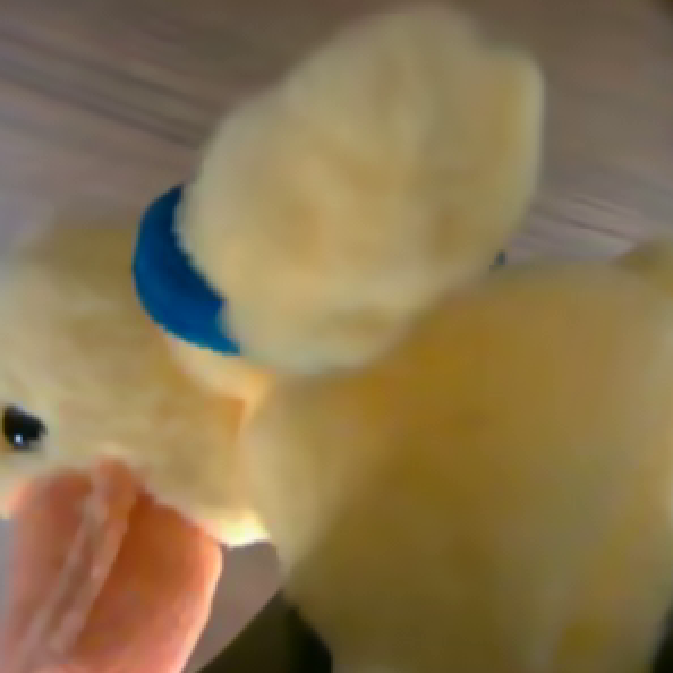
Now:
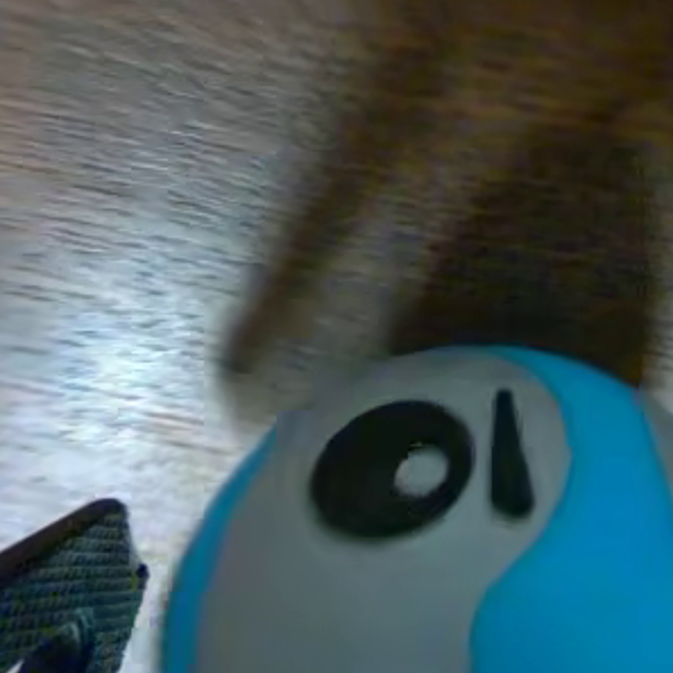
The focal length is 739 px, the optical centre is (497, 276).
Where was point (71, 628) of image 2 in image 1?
on the gripper
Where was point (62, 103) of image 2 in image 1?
out of view
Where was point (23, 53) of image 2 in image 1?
out of view
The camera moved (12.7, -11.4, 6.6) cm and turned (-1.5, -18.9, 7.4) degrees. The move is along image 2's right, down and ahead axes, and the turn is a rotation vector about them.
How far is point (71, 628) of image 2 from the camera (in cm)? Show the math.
In image 1: it moves with the camera, so can't triangulate
Estimated depth ≈ 8.1 cm
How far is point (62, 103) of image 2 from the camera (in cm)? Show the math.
In image 1: out of view, so can't triangulate
Estimated depth ≈ 8.5 cm
